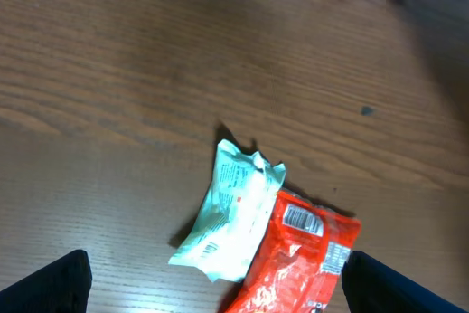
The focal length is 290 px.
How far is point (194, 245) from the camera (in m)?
0.273
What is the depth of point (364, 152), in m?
0.338
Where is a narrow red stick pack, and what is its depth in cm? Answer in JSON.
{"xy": [312, 234], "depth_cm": 29.3}
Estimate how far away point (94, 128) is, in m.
0.273
